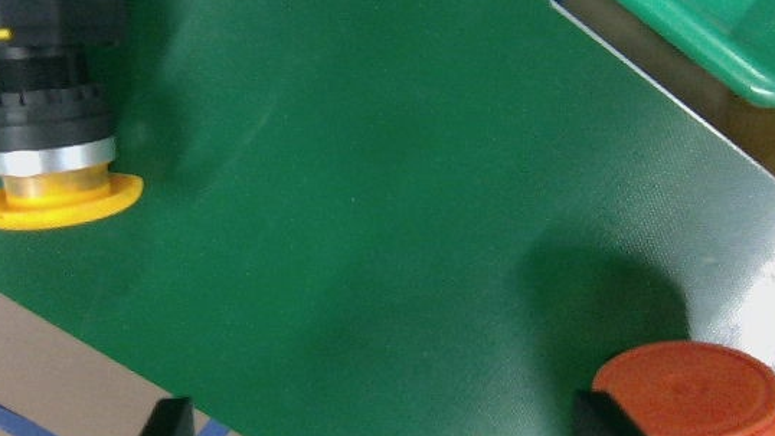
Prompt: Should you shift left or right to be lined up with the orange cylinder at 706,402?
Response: right

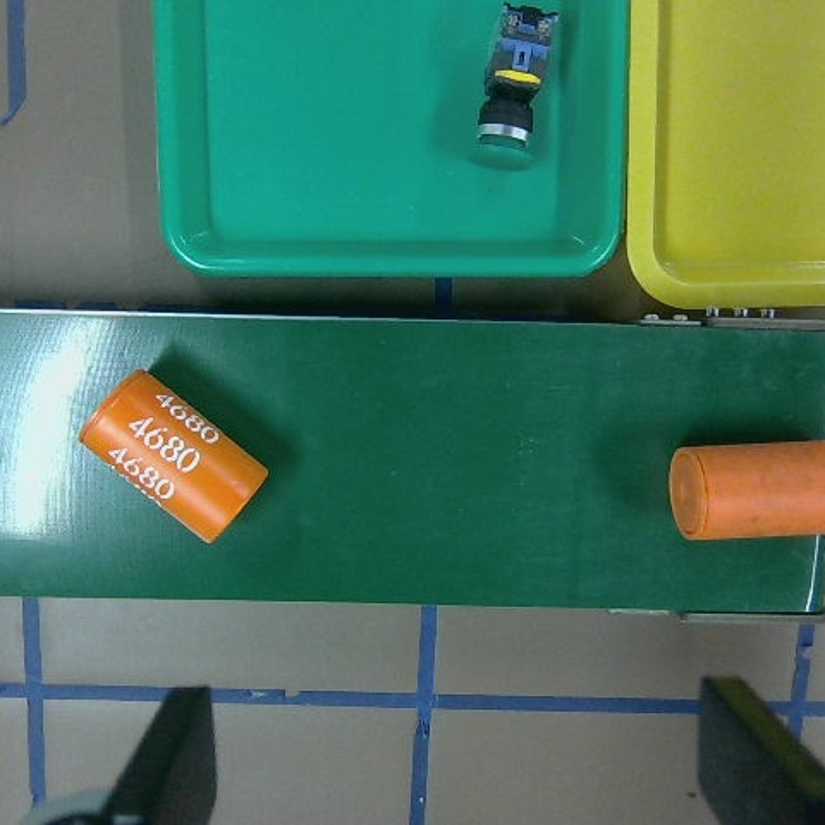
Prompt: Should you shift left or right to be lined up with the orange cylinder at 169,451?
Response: left

